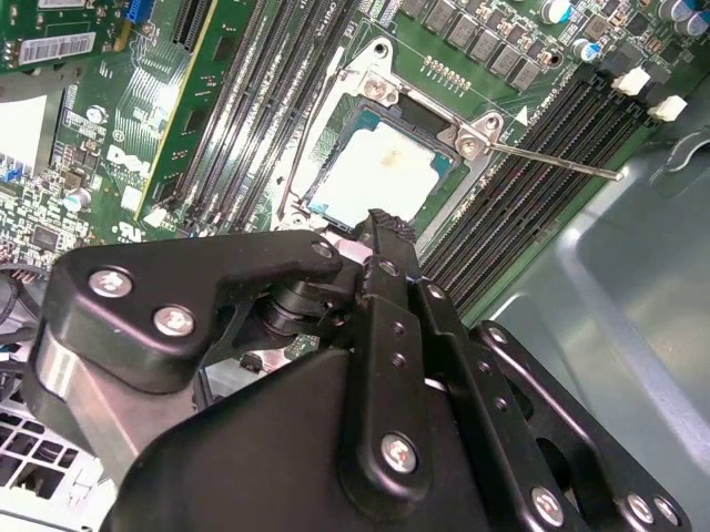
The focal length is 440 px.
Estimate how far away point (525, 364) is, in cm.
11.1
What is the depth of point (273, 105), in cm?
18.4
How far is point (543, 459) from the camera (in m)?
0.076
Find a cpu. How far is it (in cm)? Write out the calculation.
Location: (376, 167)
Edge pixels: (353, 227), (409, 137)
Size in pixels = √((409 − 353)² + (227 − 137)²) = 106 px
Physical size ≈ 4.8 cm
Depth = focal length × physical size / size in pixels = 440 × 4.8 / 106 = 19.9 cm
